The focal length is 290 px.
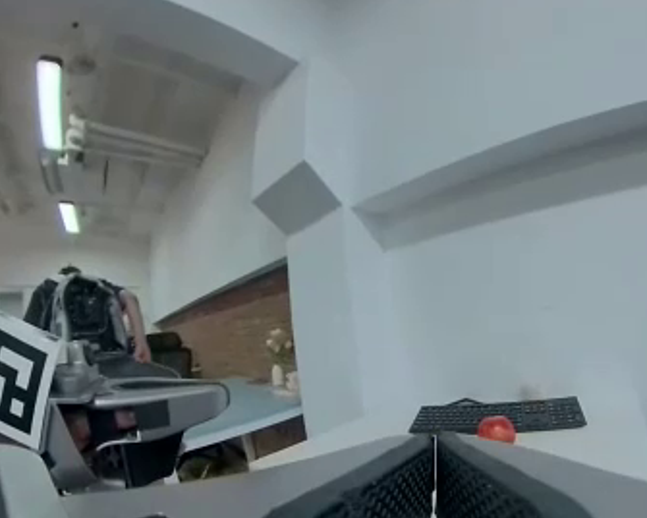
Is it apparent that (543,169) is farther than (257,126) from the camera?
No

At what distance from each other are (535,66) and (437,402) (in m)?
1.134

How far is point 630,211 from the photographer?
477 millimetres

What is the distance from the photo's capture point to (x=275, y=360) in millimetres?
1707

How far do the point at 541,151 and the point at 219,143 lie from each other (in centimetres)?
282.5

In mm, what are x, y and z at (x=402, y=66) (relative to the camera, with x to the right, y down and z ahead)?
(246, -731, 988)

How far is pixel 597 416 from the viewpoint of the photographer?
0.427 meters

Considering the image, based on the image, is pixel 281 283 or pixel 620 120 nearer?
pixel 620 120

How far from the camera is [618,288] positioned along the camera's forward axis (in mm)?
487

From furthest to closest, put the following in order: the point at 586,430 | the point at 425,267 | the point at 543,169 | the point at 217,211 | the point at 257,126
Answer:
the point at 217,211 → the point at 257,126 → the point at 425,267 → the point at 543,169 → the point at 586,430

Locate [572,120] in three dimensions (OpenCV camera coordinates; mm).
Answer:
(565, -365, 504)

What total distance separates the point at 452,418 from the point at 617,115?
0.912 meters

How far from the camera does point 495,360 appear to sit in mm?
755

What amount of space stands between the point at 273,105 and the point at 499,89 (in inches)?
40.07

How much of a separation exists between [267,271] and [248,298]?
0.506m

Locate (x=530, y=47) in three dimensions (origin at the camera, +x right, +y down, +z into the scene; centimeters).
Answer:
(52.1, -63.5, 60.0)

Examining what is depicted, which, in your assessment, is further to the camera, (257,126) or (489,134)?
(257,126)

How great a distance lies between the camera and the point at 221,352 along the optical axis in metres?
2.782

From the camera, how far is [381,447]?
0.089 metres

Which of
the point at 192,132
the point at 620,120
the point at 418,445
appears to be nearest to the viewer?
the point at 418,445

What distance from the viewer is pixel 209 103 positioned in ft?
9.630

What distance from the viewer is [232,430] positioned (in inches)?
47.43

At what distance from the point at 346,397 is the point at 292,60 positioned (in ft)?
4.683
